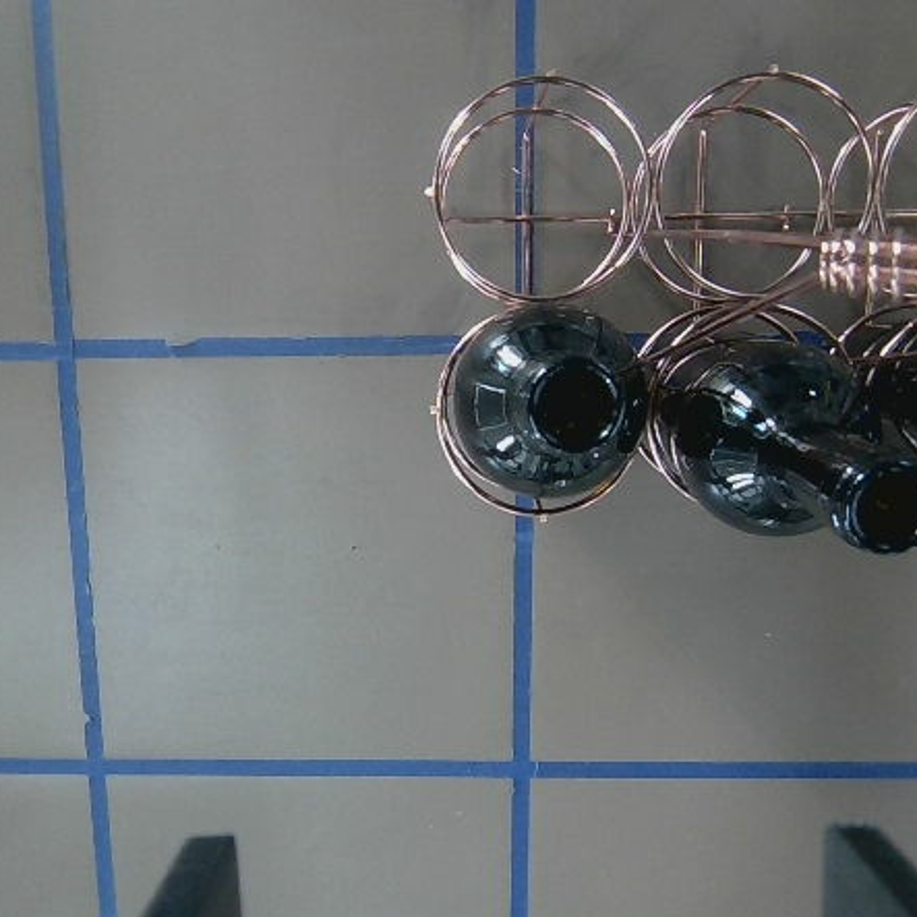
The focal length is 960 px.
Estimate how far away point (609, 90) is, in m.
0.479
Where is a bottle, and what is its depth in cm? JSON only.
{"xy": [764, 433], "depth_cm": 32.0}
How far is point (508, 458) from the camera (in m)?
0.342
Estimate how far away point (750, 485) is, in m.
0.323
